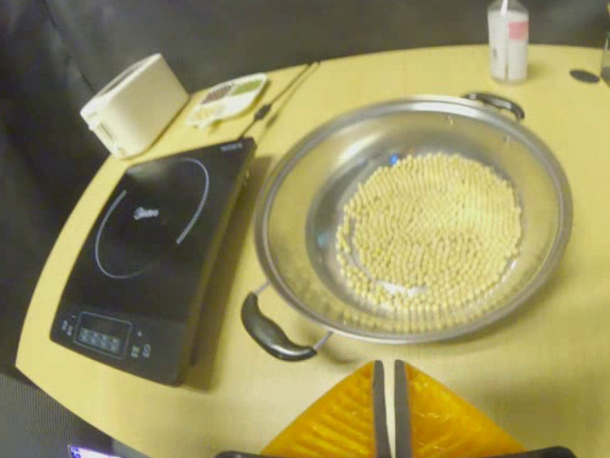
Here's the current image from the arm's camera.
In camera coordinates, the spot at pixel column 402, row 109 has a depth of 33.6 centimetres.
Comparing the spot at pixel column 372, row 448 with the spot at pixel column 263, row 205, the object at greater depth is the spot at pixel column 263, row 205.
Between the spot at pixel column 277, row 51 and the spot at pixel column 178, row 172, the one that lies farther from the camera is the spot at pixel column 277, row 51.
